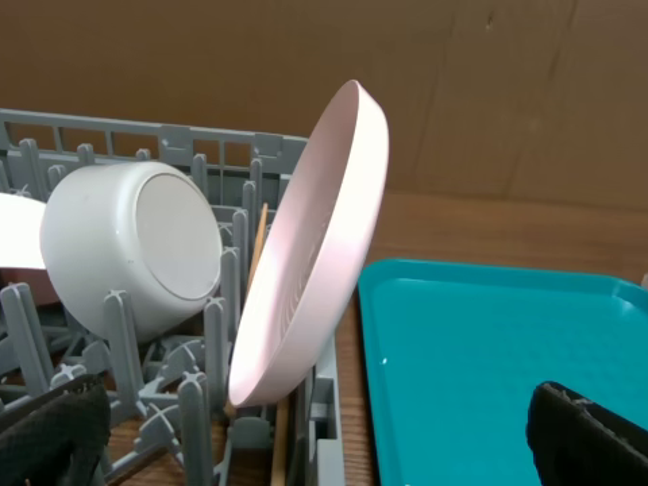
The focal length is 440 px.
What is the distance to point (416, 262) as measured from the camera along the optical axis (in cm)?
43.1

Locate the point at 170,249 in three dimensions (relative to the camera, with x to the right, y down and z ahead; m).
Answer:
(-0.090, 0.004, 0.256)

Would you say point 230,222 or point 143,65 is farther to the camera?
point 143,65

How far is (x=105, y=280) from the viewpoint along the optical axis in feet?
0.752

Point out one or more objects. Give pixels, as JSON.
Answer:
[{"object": "chopsticks", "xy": [258, 236]}]

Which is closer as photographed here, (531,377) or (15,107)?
(531,377)

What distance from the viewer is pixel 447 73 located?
54.5cm

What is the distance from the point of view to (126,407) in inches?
10.21

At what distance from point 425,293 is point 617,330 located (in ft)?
0.571

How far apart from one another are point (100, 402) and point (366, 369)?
0.775 ft

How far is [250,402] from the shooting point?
19.6cm

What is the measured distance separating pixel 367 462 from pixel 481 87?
0.472 meters

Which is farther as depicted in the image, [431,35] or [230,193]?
[431,35]

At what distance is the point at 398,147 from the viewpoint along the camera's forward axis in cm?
59.4

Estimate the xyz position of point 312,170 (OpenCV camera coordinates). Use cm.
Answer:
(-0.8, -5.0, 30.4)

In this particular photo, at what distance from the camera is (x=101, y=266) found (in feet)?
0.748

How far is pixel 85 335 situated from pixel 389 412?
0.692 feet

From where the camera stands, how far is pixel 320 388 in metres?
0.182
